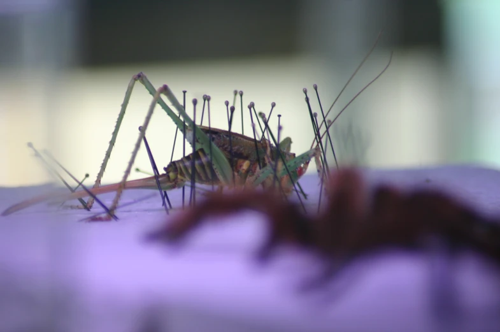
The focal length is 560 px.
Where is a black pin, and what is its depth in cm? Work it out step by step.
Position in the image: (183, 143)
Edge pixels: (183, 90), (183, 208)
Apparent size = 208 − 90 = 118 px
Physical size ≈ 2.7 cm
Depth = focal length × physical size ÷ apparent size = 560 × 2.7 ÷ 118 = 12.8 cm
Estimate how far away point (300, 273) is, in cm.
7.3
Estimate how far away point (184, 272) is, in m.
0.074
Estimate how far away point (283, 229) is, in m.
0.076
